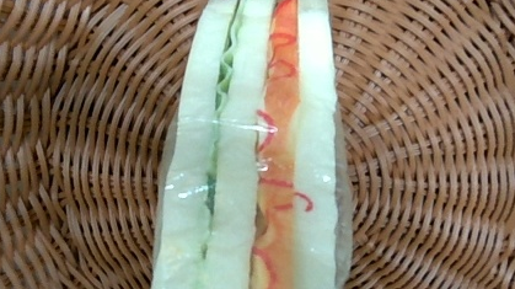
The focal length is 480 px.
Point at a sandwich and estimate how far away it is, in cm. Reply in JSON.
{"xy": [248, 276], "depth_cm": 12.4}
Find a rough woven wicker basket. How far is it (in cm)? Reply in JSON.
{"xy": [488, 139], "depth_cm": 20.5}
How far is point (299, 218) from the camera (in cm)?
13.3
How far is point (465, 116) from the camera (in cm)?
20.4
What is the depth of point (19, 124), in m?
0.20
